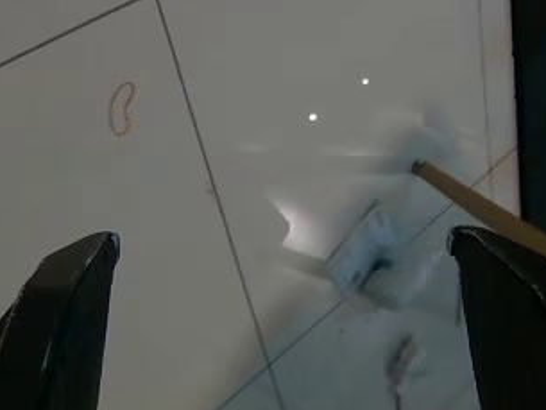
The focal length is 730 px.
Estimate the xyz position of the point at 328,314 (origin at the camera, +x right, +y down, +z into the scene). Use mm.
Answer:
(79, 157, 1084)

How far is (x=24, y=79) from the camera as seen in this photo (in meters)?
0.674

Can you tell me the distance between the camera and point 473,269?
113 millimetres

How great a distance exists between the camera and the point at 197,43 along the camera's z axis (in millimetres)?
787

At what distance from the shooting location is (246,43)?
83.3cm

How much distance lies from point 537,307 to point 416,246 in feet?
3.734

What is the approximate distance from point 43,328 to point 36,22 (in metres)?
0.640

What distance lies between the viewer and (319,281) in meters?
1.044

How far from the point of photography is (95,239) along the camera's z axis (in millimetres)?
111

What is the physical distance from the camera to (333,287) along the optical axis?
1076mm

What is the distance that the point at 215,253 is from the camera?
874 mm

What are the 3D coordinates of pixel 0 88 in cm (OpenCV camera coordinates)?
(-25.7, -11.0, 66.2)

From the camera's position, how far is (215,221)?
861 millimetres

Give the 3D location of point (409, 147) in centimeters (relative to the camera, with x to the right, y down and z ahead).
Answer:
(20.9, -9.1, 113.6)
